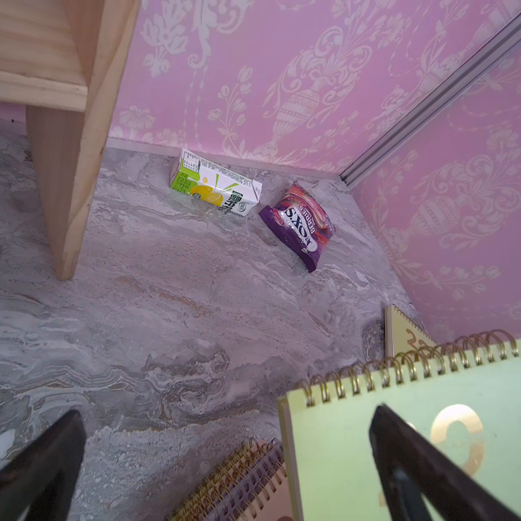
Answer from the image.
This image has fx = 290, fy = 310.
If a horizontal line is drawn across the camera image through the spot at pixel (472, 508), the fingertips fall above it.
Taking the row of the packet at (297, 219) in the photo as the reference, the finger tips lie below it.
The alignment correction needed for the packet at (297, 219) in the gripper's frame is 11.8 cm right and 8.7 cm down.
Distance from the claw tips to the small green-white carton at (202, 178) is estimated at 36.5 cm.
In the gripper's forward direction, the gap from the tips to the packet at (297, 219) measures 41.4 cm.
